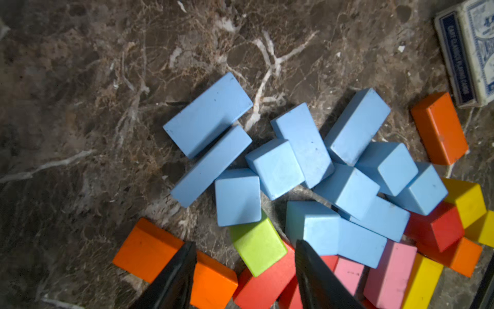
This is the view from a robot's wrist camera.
Does the direction the gripper faces take it within 2 inches of the lime block at pixel [258, 246]?
Yep
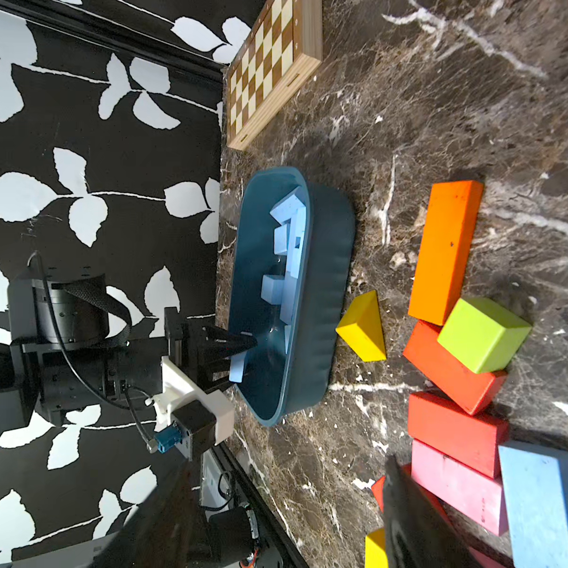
Does the direction the gripper faces take it within 1 inch of the tray at pixel [324, 276]?
Nope
